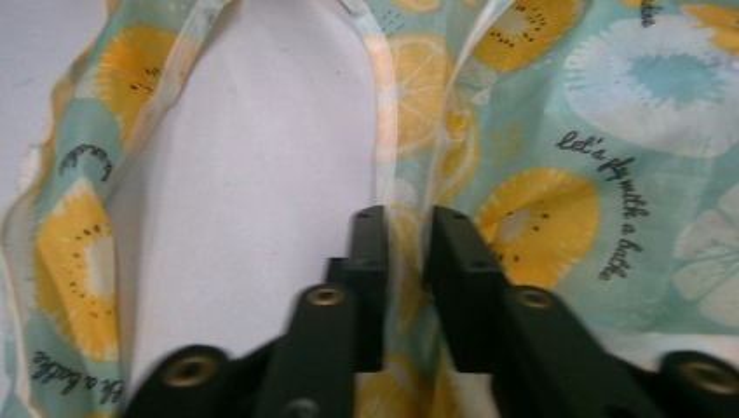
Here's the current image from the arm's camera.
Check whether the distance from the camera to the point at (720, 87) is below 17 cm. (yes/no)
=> Yes.
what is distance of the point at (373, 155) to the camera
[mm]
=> Estimated at 122 mm.
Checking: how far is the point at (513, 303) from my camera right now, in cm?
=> 6.3 cm, roughly.
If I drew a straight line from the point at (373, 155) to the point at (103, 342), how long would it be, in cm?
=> roughly 8.6 cm
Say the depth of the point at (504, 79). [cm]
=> Around 10.3 cm.
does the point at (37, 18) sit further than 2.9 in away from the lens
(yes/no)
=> Yes.
